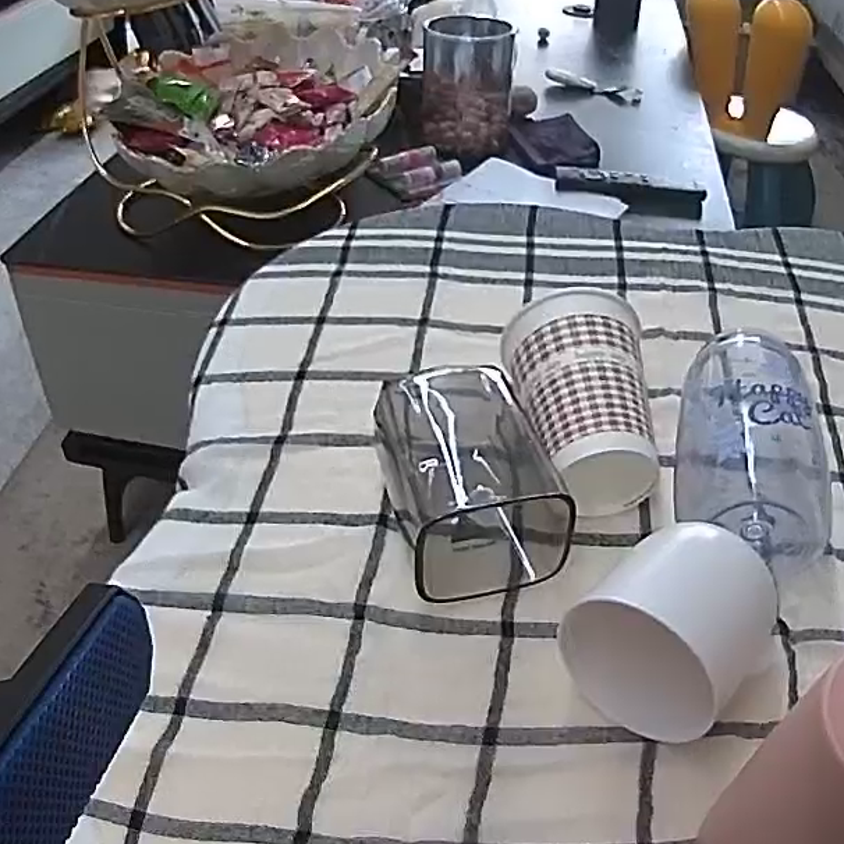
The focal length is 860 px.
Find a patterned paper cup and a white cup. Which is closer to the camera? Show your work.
Patterned paper cup: at (570, 348), depth ~ 40.5 cm
White cup: at (678, 624), depth ~ 27.4 cm
Compare the depths: 27.4 < 40.5
Closer to the camera: white cup
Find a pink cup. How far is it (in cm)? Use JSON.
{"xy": [818, 832], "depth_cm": 19.8}
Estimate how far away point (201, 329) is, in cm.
73.2
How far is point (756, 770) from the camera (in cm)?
23.2
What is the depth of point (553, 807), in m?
0.280
